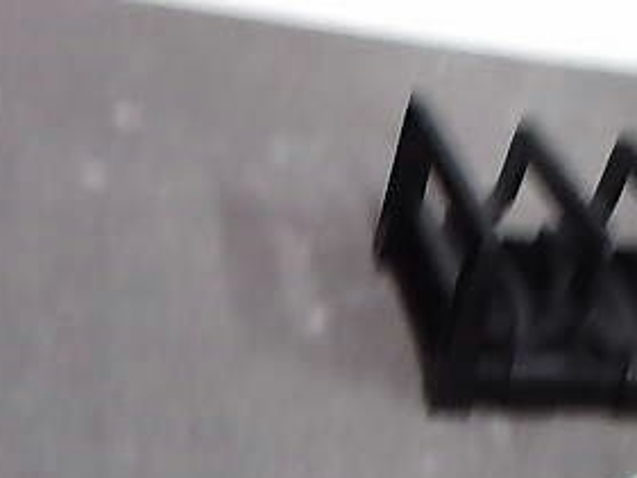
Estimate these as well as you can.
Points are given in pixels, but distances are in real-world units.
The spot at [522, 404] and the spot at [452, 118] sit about 29.3 cm from each other.
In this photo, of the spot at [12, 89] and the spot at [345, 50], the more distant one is the spot at [345, 50].
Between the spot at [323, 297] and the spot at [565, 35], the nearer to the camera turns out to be the spot at [323, 297].
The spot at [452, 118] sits 65.2 cm from the camera.
